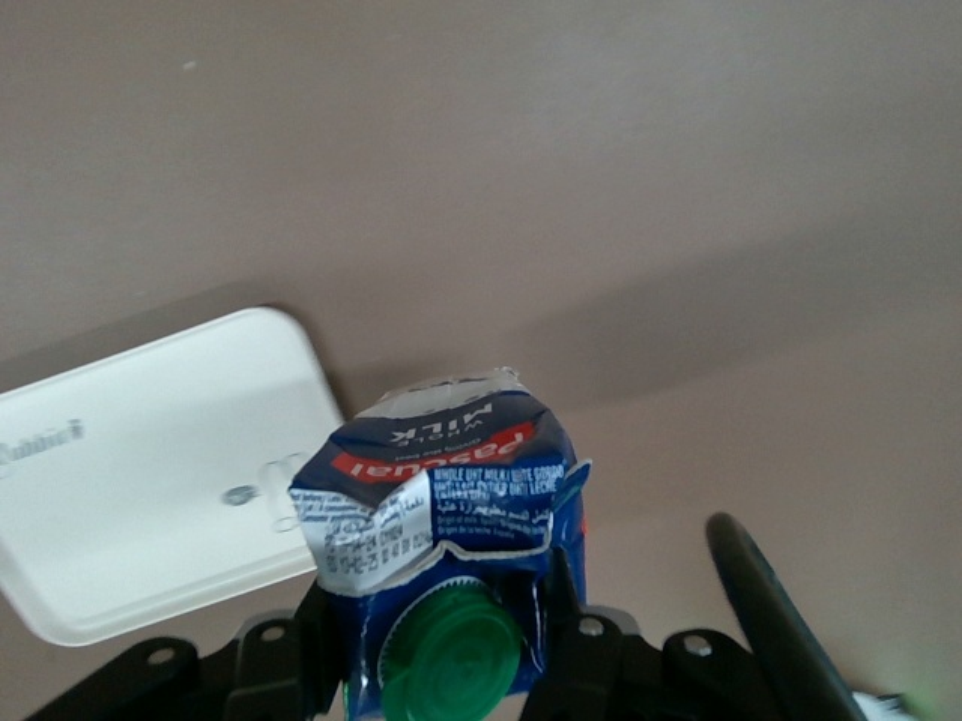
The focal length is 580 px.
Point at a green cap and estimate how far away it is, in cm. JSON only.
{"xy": [453, 649], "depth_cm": 12.2}
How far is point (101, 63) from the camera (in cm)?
36.5
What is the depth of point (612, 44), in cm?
38.6
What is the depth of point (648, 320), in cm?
44.4
